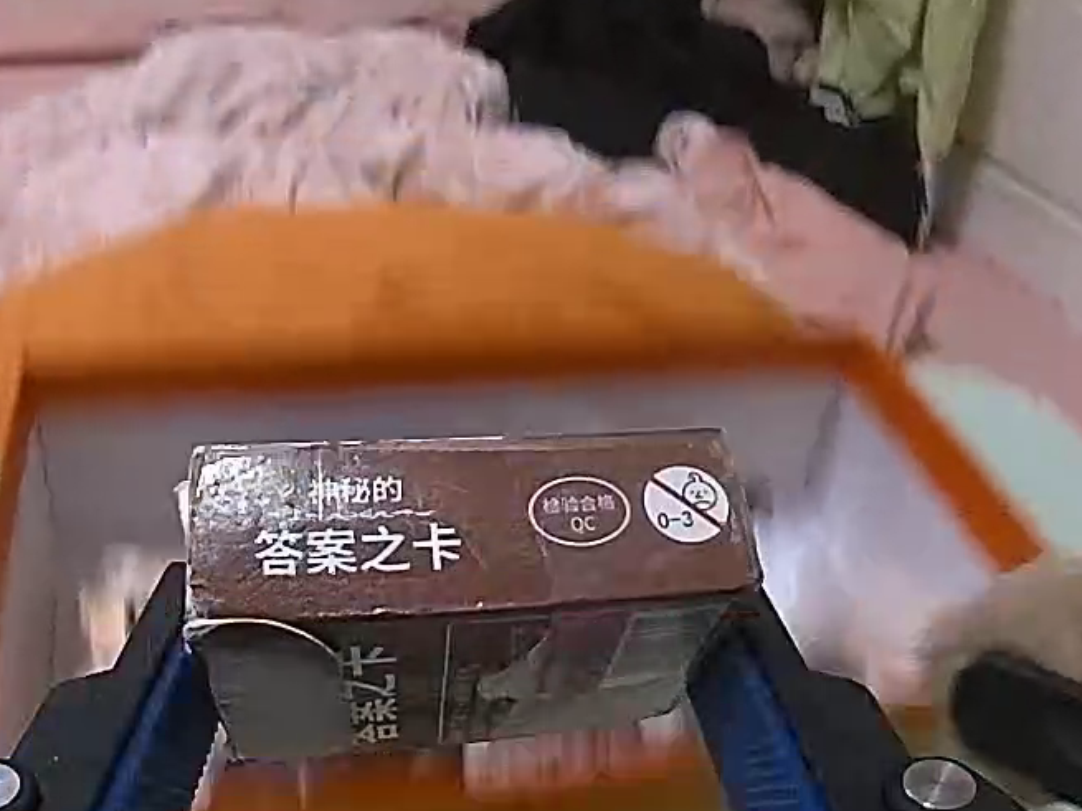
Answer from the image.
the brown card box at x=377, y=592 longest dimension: 5.7 cm.
